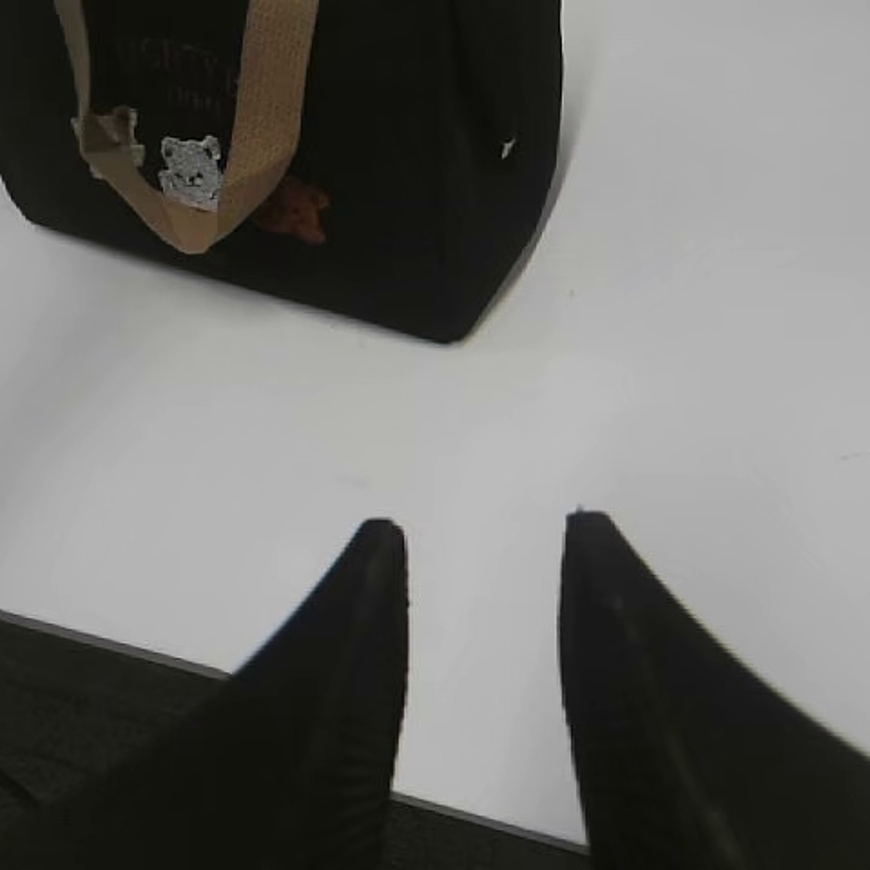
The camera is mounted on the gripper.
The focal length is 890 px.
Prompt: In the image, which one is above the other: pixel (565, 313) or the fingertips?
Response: pixel (565, 313)

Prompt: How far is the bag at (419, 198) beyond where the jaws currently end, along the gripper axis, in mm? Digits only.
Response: 273

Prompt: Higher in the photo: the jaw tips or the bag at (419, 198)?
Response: the bag at (419, 198)

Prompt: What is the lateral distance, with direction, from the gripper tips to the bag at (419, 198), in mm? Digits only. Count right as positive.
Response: -23

